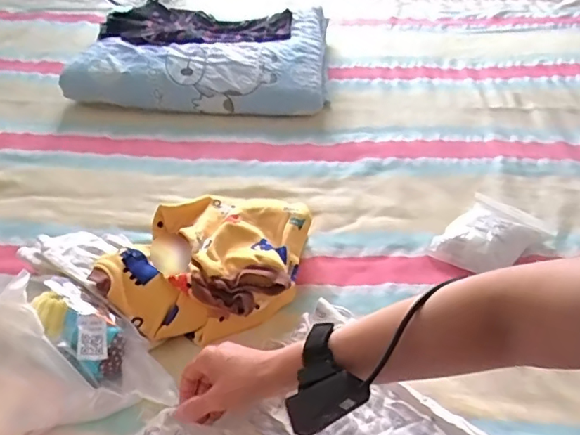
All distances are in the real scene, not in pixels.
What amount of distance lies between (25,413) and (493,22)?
1.35 meters

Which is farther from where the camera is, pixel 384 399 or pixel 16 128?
pixel 16 128

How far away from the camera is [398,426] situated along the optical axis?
527 mm

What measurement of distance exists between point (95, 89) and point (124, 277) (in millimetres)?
544

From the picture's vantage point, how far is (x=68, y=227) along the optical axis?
0.78 meters

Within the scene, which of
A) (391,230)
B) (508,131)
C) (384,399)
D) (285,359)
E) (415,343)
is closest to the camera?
(415,343)

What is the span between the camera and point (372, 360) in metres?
0.44

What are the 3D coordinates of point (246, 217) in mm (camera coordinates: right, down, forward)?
(-60, 0, 714)

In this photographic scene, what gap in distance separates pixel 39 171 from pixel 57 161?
38mm

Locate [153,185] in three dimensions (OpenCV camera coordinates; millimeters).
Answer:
(-224, -51, 862)

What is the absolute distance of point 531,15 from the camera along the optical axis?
149.7cm

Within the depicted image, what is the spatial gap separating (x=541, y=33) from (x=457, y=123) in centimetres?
53.8

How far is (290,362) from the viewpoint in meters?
0.47

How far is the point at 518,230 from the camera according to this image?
718 mm

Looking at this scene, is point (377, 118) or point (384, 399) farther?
point (377, 118)

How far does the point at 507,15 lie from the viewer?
1537 mm

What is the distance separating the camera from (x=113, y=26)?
3.704 feet

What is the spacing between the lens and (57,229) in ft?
2.54

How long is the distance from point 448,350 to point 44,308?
1.377ft

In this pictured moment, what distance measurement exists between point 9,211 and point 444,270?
65.2 cm

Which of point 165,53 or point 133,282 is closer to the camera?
point 133,282

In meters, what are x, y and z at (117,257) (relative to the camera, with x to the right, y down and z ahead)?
(-0.204, 0.047, 0.613)

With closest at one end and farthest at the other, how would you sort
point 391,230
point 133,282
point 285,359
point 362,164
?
point 285,359
point 133,282
point 391,230
point 362,164
